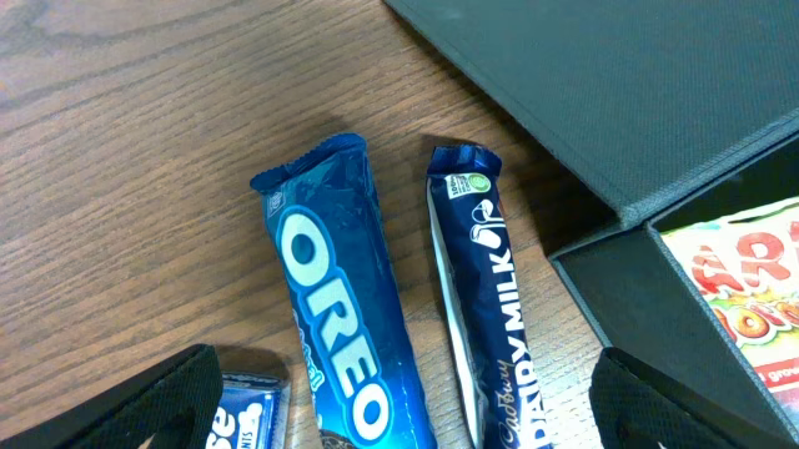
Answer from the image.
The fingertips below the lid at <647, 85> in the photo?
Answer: Yes.
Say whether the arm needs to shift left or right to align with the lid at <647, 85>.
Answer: I'm going with right.
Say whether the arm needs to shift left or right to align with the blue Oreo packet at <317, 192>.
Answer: I'm going with left.
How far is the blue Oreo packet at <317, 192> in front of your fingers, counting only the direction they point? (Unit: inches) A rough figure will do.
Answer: 3 inches more.
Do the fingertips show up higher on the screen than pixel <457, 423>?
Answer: Yes.
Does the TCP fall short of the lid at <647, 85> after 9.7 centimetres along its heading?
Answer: no
